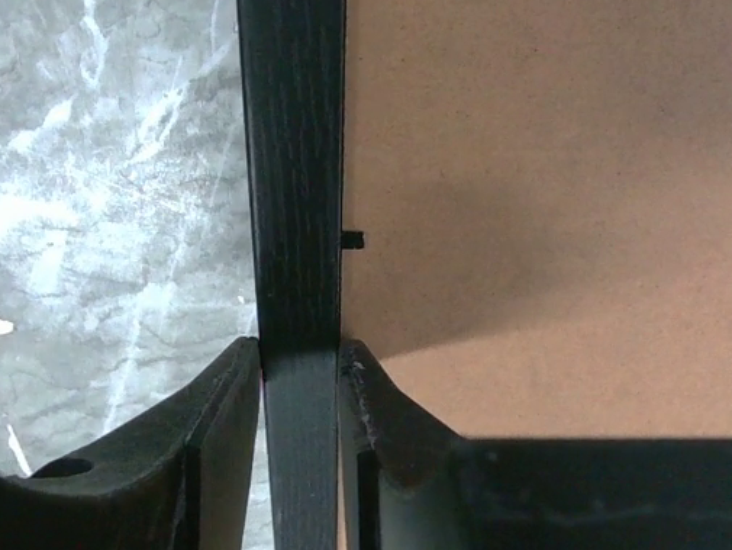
Q1. The point at (x=332, y=351) and the point at (x=81, y=192): distance? (in cm) Just the number.
A1. 7.0

Q2. Depth of the point at (x=639, y=26) from the viewer? (in cm) Just the number.
A2. 12.3

Q3. Out of the point at (x=113, y=418) and the point at (x=344, y=63), which one is the farther away?
A3. point at (x=113, y=418)

Q4. Give the 3D distance separating the point at (x=690, y=26) and the point at (x=344, y=63). (in cm) Just the number.
A4. 6.7

Q5. Determine whether the point at (x=332, y=351) or the point at (x=690, y=26) is closer to the camera.
A5. point at (x=690, y=26)

Q6. What depth would a depth sensor at the camera report for the point at (x=81, y=192)? (in cm) Just the number.
A6. 14.4

